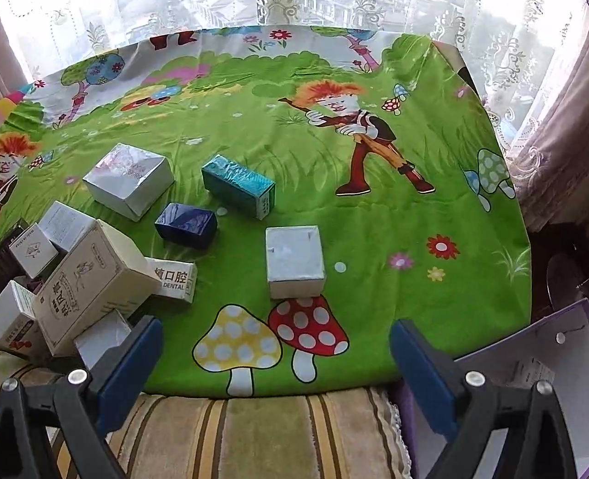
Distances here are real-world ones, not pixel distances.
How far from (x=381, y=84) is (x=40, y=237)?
20.38 inches

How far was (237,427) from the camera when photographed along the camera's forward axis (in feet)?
0.45

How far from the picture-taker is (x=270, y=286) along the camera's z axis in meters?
0.19

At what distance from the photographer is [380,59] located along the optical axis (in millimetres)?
424

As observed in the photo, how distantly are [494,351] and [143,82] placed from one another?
680 mm

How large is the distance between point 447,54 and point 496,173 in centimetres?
18.6

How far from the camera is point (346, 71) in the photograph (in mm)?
434

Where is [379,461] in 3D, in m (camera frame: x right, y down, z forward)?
(0.054, 0.135, 0.127)

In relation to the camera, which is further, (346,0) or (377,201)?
(346,0)

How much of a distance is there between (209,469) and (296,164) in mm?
283

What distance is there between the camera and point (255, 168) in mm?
295

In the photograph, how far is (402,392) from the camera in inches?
7.13

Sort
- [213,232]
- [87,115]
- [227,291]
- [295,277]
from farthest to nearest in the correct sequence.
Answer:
1. [87,115]
2. [213,232]
3. [227,291]
4. [295,277]

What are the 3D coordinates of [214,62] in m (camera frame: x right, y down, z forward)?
(-0.148, -0.339, 0.447)

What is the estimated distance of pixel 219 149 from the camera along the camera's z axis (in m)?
0.31

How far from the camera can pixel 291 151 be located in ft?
1.03

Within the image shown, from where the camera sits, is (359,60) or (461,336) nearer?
(461,336)
